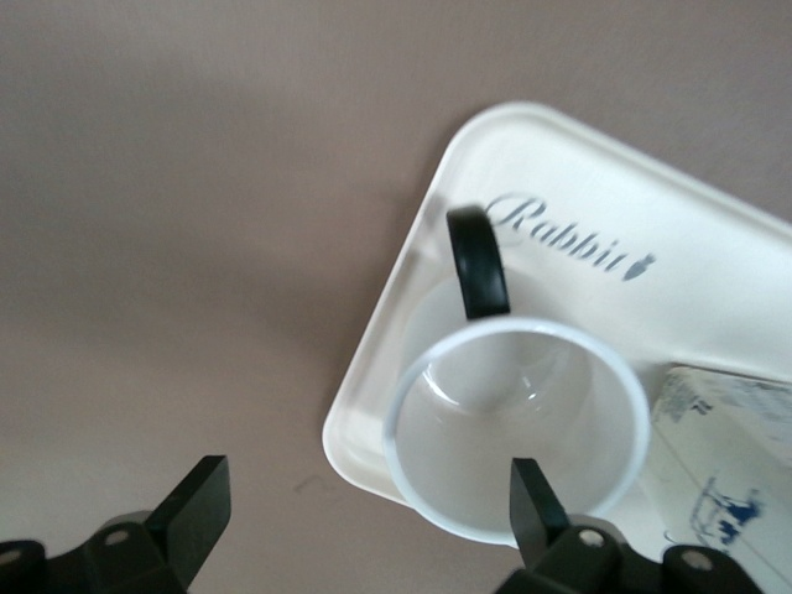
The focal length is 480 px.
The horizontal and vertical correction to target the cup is 0.06 meters right and 0.01 meters up.
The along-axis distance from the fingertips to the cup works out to 0.09 meters.
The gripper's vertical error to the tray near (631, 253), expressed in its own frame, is 0.08 meters up.
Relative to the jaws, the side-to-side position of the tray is 0.12 meters right.
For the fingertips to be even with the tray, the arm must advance 0.08 meters.
